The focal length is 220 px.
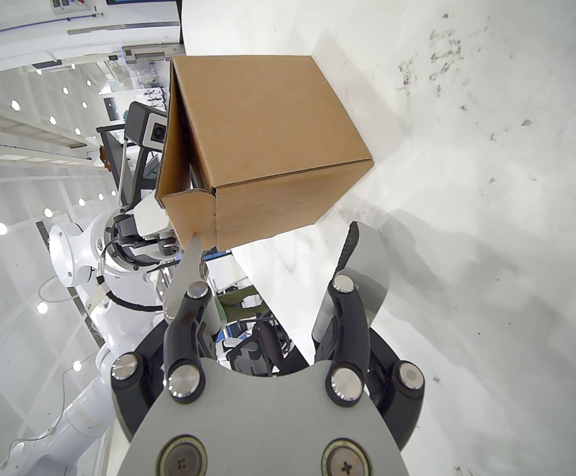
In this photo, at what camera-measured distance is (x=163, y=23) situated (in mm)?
2470

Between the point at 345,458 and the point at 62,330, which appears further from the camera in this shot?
the point at 62,330

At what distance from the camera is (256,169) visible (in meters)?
0.089

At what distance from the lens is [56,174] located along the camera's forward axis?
364.1 cm

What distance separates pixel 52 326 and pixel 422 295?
201.43 inches

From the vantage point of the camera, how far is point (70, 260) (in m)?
0.212

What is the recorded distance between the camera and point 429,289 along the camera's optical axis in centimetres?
10.2

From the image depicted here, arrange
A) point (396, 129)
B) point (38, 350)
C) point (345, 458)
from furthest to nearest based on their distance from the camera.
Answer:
point (38, 350)
point (396, 129)
point (345, 458)

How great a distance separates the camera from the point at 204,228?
0.113 meters

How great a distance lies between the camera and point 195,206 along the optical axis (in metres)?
0.091

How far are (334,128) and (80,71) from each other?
6.054m

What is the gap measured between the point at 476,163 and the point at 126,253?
0.259 m

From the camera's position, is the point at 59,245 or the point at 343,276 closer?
the point at 343,276

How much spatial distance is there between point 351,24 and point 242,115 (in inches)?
2.66

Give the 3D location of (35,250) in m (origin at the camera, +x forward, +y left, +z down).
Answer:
(3.095, 4.104, 0.215)

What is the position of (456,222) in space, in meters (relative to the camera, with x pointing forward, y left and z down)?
(0.083, -0.063, -0.006)

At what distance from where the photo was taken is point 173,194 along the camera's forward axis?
8.2 cm

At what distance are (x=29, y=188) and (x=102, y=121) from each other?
5.979ft

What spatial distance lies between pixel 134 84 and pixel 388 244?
208.04 inches

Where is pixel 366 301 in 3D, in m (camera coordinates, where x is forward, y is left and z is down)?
(0.089, -0.030, 0.025)

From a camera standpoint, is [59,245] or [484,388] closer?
[484,388]

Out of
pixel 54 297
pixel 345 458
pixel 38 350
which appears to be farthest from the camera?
pixel 54 297

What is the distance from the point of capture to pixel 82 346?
11.712ft
